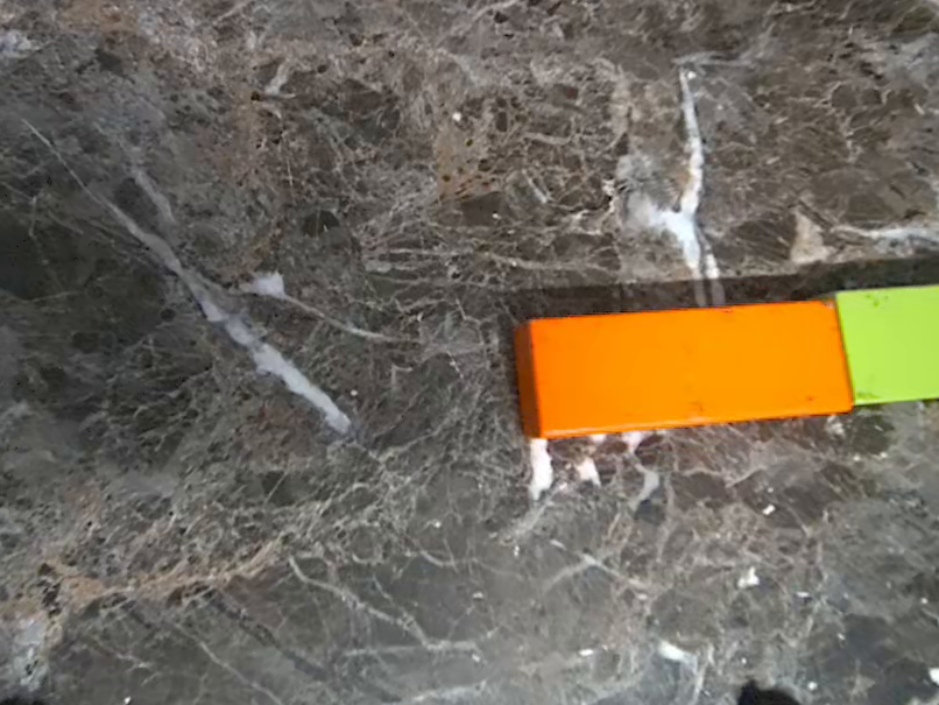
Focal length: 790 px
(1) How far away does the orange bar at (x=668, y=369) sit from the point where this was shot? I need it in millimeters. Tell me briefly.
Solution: The range from the camera to the orange bar at (x=668, y=369) is 207 millimeters.
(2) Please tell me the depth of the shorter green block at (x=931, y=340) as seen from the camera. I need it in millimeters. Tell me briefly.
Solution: The camera sees the shorter green block at (x=931, y=340) at a depth of 219 millimeters.
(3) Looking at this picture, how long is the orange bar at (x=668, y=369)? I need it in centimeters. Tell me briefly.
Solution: At full length, the orange bar at (x=668, y=369) measures close to 9.1 centimeters.
